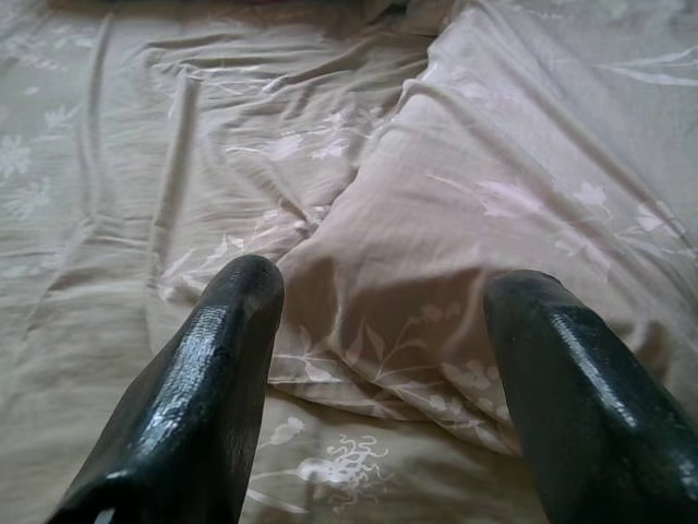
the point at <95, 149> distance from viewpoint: 54 centimeters
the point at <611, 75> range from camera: 41 centimeters
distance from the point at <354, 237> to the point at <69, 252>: 32 centimeters
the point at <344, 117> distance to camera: 56 centimeters
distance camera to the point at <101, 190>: 50 centimeters
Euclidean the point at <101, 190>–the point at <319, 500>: 41 centimeters
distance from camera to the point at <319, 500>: 30 centimeters
